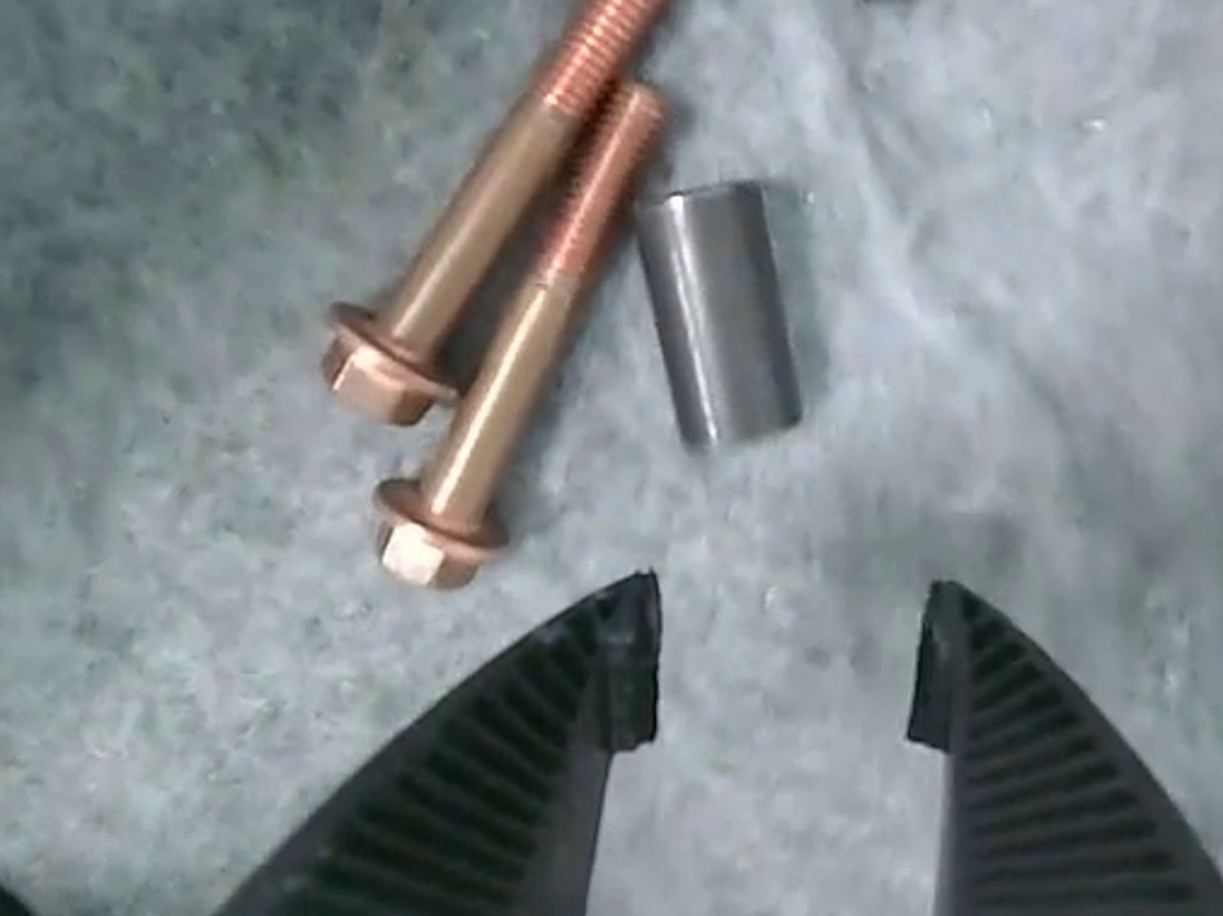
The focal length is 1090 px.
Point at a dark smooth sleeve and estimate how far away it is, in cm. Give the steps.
Pixel: (715, 313)
Edge pixels: (694, 190), (746, 440)
Apparent span = sqrt((746 - 694)^2 + (440 - 190)^2) = 255 px
True span ≈ 3.5 cm
Distance from the camera = focal length * true span / apparent span = 1090 * 3.5 / 255 = 15.0 cm
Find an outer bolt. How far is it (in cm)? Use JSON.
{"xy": [512, 161], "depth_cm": 14.8}
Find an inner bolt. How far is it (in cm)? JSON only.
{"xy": [526, 328], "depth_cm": 15.3}
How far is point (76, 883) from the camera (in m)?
0.181
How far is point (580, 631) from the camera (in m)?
0.116
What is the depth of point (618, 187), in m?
0.152
